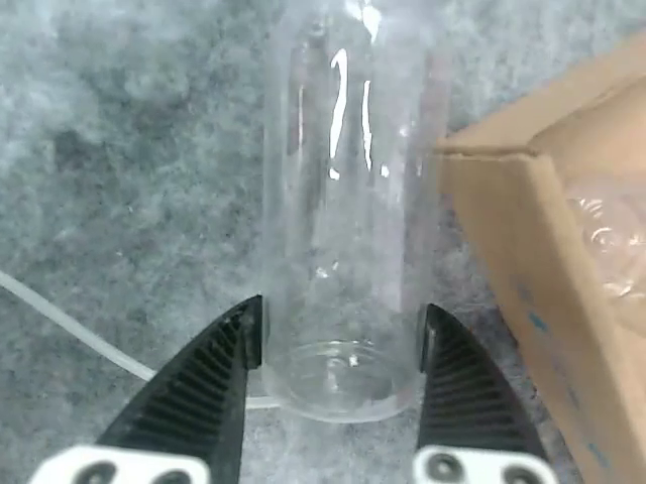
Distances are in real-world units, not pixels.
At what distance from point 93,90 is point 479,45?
112 millimetres

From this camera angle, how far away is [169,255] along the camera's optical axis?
13.5 cm

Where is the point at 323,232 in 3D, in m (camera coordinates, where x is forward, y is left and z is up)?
(0.150, 0.003, 0.004)

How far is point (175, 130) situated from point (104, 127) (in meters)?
0.019

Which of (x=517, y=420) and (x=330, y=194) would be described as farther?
(x=330, y=194)

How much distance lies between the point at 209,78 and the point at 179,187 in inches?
1.26

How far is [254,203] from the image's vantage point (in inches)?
5.33

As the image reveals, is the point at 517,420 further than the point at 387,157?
No

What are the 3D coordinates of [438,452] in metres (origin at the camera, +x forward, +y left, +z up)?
(0.082, -0.019, -0.037)

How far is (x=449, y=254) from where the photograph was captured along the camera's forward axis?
146mm

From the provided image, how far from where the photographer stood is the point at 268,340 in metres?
0.148

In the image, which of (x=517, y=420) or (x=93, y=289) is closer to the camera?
(x=517, y=420)

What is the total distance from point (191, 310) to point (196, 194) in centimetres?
3.5

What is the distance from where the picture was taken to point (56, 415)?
0.137 meters

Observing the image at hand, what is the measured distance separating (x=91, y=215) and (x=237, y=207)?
0.041 metres

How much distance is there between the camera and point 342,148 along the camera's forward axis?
0.485 ft

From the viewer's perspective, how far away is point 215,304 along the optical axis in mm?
139

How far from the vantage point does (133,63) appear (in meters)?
0.126

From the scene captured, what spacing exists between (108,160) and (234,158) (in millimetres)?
35

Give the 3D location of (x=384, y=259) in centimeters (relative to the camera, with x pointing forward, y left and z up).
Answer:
(15.6, -1.8, -0.6)

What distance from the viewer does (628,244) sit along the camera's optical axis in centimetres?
14.7
